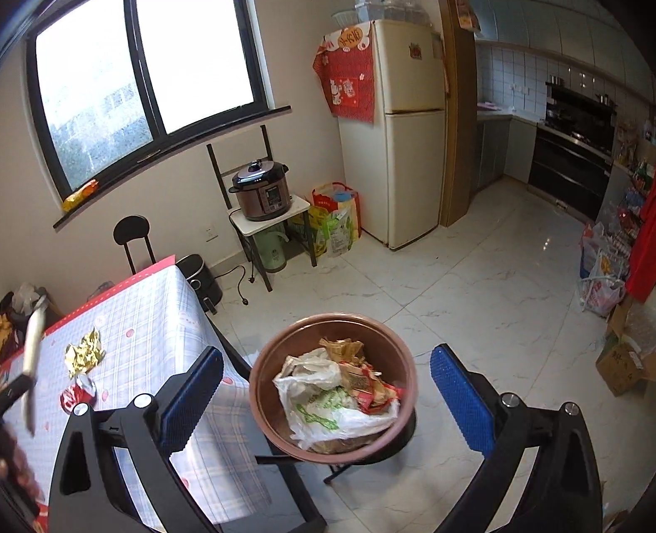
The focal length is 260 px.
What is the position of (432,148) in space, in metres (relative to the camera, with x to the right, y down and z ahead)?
(0.622, -0.700, 1.324)

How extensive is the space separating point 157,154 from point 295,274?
111.0cm

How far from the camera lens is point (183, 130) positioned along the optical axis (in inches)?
46.30

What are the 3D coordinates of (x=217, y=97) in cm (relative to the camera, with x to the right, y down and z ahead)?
(-66.4, -103.5, 121.3)

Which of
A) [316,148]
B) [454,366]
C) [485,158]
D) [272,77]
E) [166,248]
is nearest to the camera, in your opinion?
[454,366]

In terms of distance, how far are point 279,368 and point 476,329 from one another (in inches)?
42.99

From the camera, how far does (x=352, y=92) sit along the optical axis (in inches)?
45.95

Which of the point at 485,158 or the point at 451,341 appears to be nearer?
the point at 451,341

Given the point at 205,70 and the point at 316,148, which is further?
the point at 316,148

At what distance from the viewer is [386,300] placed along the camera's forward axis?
1.35 m

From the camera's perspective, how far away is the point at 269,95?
51.15 inches

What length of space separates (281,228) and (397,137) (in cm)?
86.5

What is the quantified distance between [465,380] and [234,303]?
1.54 meters

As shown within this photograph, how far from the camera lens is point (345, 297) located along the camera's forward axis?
1410 mm

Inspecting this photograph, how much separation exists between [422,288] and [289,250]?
88.7 cm

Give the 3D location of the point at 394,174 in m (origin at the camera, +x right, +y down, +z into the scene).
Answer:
(0.354, -0.490, 1.282)

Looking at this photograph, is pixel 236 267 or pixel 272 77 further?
pixel 236 267

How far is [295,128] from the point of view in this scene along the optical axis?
1.46 metres

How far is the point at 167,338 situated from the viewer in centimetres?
37.9

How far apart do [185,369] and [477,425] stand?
1.264ft

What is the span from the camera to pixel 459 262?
148.0 cm

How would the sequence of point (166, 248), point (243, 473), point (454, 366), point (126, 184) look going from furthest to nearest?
point (166, 248), point (126, 184), point (243, 473), point (454, 366)

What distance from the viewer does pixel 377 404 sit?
357 mm
